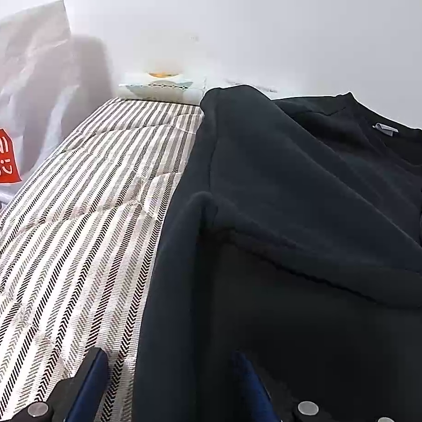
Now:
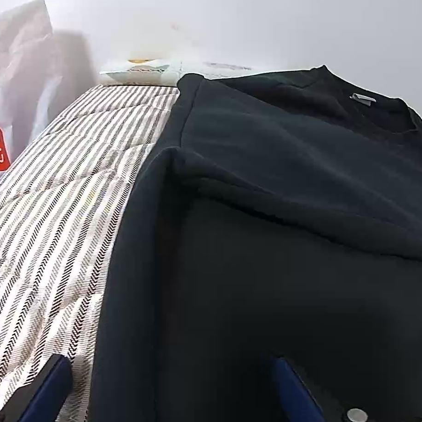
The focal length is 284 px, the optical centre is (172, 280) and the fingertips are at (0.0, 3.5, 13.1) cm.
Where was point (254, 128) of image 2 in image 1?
[282, 166]
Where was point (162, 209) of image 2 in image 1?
[197, 261]
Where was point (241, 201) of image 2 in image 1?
[269, 254]
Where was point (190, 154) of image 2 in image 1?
[220, 203]
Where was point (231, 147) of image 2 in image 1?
[259, 194]
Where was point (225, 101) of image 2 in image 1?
[251, 129]
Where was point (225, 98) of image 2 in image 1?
[250, 125]
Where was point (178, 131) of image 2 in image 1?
[205, 169]
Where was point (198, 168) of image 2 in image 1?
[229, 221]
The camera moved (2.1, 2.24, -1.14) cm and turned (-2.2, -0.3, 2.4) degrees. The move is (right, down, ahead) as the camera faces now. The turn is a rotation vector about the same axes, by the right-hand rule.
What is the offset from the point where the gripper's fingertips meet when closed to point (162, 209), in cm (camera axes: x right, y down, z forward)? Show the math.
Match in image 1: (197, 261)
Lens distortion: small
With the camera's turn undone = (197, 261) rotated by (2.2, 0.3, -2.4) degrees = (198, 249)
Parallax in y = 249 − 209 = 40 px
Pixels from centre = 249 − 280 = -31 px
Depth = (focal length × move down − pixels from centre × move ahead) / parallax = (284 × 2.24 − (-31) × (-1.14)) / 40 = (636.16 − 35.34) / 40 = 600.82 / 40 = 15.0 cm
Right of the camera = (x − centre x) × depth / focal length = (162 − 172) × 15.0 / 284 = -0.5 cm
Down from the camera = (y − centre y) × depth / focal length = (209 − 280) × 15.0 / 284 = -3.8 cm
From the fingertips = (right, down, depth) − fingertips = (-0.5, -3.8, 15.0) − (0.0, 3.5, 13.1) = (-0.5, -7.3, 1.9) cm
Is that point where the fingertips would close? no
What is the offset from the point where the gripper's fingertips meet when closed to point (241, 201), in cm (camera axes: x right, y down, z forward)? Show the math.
Match in image 1: (269, 254)
Lens distortion: small
With the camera's turn undone = (269, 254) rotated by (2.2, 0.3, -2.4) degrees = (270, 239)
Parallax in y = 239 − 201 = 38 px
Pixels from centre = 239 − 280 = -41 px
Depth = (focal length × move down − pixels from centre × move ahead) / parallax = (284 × 2.24 − (-41) × (-1.14)) / 38 = (636.16 − 46.74) / 38 = 589.42 / 38 = 15.5 cm
Right of the camera ≈ 4.0 cm
Down from the camera ≈ -4.6 cm
From the fingertips = (right, down, depth) − fingertips = (4.0, -4.6, 15.5) − (0.0, 3.5, 13.1) = (4.0, -8.1, 2.4) cm
Is that point where the fingertips would close? no
